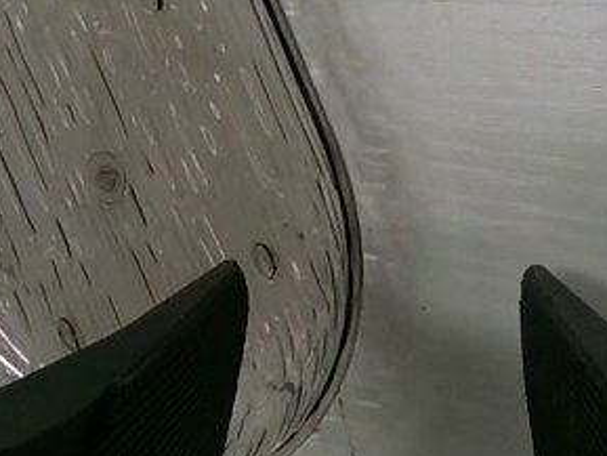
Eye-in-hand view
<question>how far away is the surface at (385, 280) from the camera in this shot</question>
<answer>6.7 inches</answer>
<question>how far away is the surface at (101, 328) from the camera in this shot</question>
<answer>8.4 inches</answer>
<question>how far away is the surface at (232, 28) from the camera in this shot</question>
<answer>6.8 inches</answer>
